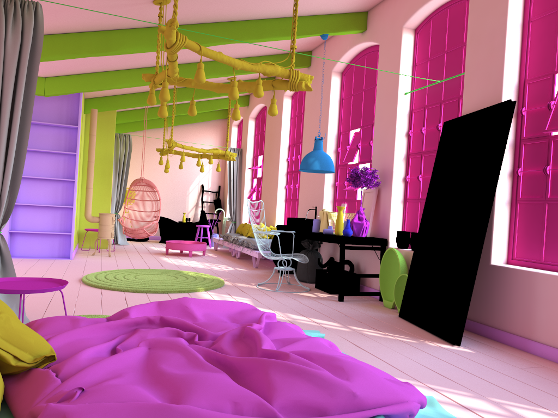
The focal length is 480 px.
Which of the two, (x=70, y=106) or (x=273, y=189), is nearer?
(x=70, y=106)

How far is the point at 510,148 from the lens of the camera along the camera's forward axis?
15.4ft

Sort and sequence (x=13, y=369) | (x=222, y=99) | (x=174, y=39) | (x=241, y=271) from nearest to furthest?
(x=13, y=369) → (x=174, y=39) → (x=241, y=271) → (x=222, y=99)

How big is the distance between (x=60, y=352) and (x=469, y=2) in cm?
510

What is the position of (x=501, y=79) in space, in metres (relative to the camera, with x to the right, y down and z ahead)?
(2.14, -1.30, 4.66)

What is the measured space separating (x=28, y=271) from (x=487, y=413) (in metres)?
6.30

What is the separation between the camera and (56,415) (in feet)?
4.94

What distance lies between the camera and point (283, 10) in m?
6.39

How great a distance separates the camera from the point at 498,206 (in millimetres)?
4661

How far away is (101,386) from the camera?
1760 millimetres

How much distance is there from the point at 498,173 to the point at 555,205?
0.58m

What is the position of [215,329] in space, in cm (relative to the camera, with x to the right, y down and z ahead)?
(-35, 64, 268)

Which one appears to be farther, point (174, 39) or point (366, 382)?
point (174, 39)

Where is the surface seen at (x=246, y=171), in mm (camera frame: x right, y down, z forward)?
(-862, -1141, 12851)

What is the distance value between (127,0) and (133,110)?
7.01 metres

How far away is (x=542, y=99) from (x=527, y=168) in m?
0.64

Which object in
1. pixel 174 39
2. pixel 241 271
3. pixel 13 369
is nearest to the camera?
pixel 13 369

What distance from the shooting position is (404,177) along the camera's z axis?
20.9 ft

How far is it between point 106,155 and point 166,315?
856 cm

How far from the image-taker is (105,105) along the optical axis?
9742mm

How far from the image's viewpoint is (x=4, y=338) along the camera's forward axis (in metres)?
1.99

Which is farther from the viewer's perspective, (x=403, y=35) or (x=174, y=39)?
(x=403, y=35)

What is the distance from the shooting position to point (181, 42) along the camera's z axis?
403 centimetres
